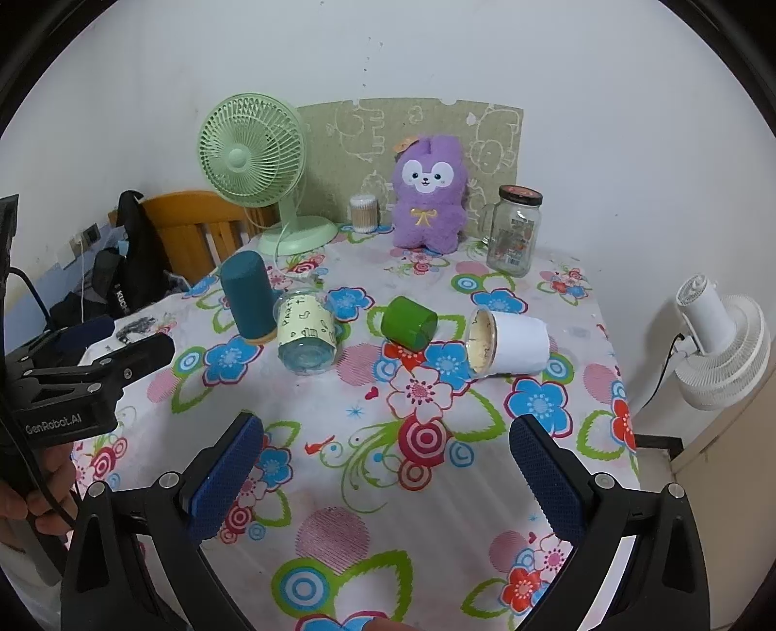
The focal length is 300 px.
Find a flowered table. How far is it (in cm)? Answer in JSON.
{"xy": [340, 403], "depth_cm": 29.4}
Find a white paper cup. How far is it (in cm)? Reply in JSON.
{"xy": [508, 345], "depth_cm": 26.8}
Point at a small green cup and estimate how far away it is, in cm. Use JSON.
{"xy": [408, 323], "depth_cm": 31.9}
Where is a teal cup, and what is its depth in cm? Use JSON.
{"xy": [247, 296], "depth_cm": 31.8}
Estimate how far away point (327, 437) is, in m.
0.264
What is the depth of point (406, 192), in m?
0.488
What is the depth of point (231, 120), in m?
0.342
